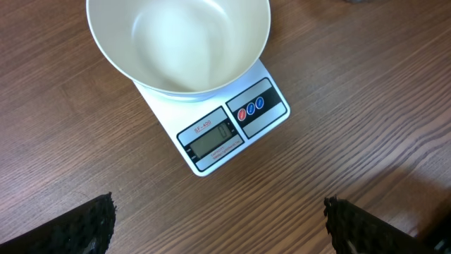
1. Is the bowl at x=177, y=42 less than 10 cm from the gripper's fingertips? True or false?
false
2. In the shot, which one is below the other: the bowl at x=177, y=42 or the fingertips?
the fingertips
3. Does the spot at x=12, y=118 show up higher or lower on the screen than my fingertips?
higher
